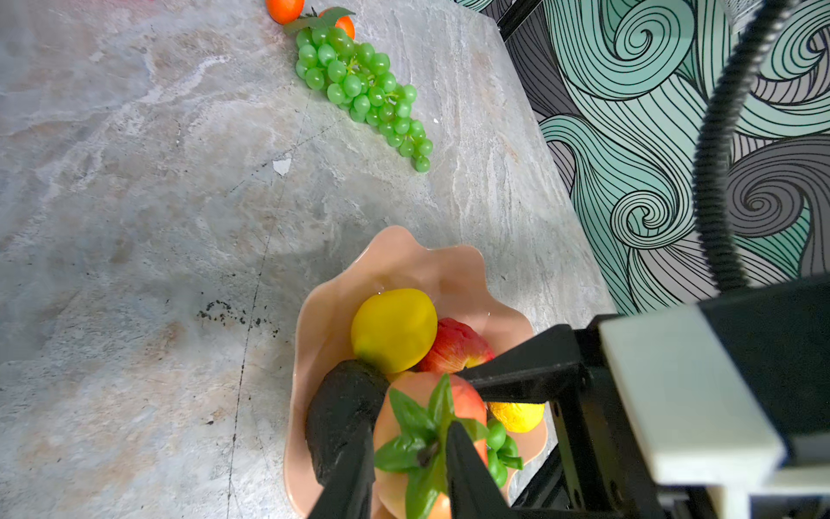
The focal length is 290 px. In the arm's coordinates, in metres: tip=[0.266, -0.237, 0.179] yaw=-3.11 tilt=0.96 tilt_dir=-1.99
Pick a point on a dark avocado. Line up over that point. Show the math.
Dark avocado: at (347, 402)
Where the gripper would land: (318, 414)
Error right in the picture ≈ 0.013 m
Error up in the picture ≈ 0.006 m
Picture right, in the arm's axes = (cos(yaw), sin(yaw)) = (cos(-3.11), sin(-3.11)) = (-1.000, -0.032)
Picture up, in the arm's axes = (-sin(yaw), cos(yaw)) = (0.032, -1.000)
Move = error right × picture right + error up × picture up = 0.013 × (-1.000, -0.032) + 0.006 × (0.032, -1.000) = (-0.013, -0.006) m
New position = tip + move = (0.266, -0.237) + (-0.013, -0.006) = (0.253, -0.243) m
Distance to move = √((-0.013)² + (-0.006)²) = 0.014 m
Lined up already (within 0.02 m)? 0.014 < 0.02, so yes
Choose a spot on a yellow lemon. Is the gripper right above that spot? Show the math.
Yellow lemon: at (396, 319)
Where the gripper would land: (318, 414)
Error right in the picture ≈ 0.053 m
Error up in the picture ≈ 0.057 m
Picture right, in the arm's axes = (cos(yaw), sin(yaw)) = (cos(-3.11), sin(-3.11)) = (-1.000, -0.032)
Picture up, in the arm's axes = (-sin(yaw), cos(yaw)) = (0.032, -1.000)
Move = error right × picture right + error up × picture up = 0.053 × (-1.000, -0.032) + 0.057 × (0.032, -1.000) = (-0.051, -0.059) m
New position = tip + move = (0.266, -0.237) + (-0.051, -0.059) = (0.215, -0.296) m
Distance to move = √((-0.051)² + (-0.059)²) = 0.078 m
Lined up (within 0.02 m)? 0.078 ≥ 0.02, so no
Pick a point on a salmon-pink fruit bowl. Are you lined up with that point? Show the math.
Salmon-pink fruit bowl: at (396, 264)
Where the gripper would land: (318, 414)
Error right in the picture ≈ 0.070 m
Error up in the picture ≈ 0.113 m
Picture right, in the arm's axes = (cos(yaw), sin(yaw)) = (cos(-3.11), sin(-3.11)) = (-1.000, -0.032)
Picture up, in the arm's axes = (-sin(yaw), cos(yaw)) = (0.032, -1.000)
Move = error right × picture right + error up × picture up = 0.070 × (-1.000, -0.032) + 0.113 × (0.032, -1.000) = (-0.066, -0.115) m
New position = tip + move = (0.266, -0.237) + (-0.066, -0.115) = (0.200, -0.352) m
Distance to move = √((-0.066)² + (-0.115)²) = 0.133 m
Lined up (within 0.02 m)? 0.133 ≥ 0.02, so no
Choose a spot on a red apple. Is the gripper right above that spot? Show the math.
Red apple: at (459, 350)
Where the gripper would land: (318, 414)
Error right in the picture ≈ 0.116 m
Error up in the picture ≈ 0.040 m
Picture right, in the arm's axes = (cos(yaw), sin(yaw)) = (cos(-3.11), sin(-3.11)) = (-1.000, -0.032)
Picture up, in the arm's axes = (-sin(yaw), cos(yaw)) = (0.032, -1.000)
Move = error right × picture right + error up × picture up = 0.116 × (-1.000, -0.032) + 0.040 × (0.032, -1.000) = (-0.115, -0.044) m
New position = tip + move = (0.266, -0.237) + (-0.115, -0.044) = (0.151, -0.281) m
Distance to move = √((-0.115)² + (-0.044)²) = 0.123 m
Lined up (within 0.02 m)? 0.123 ≥ 0.02, so no
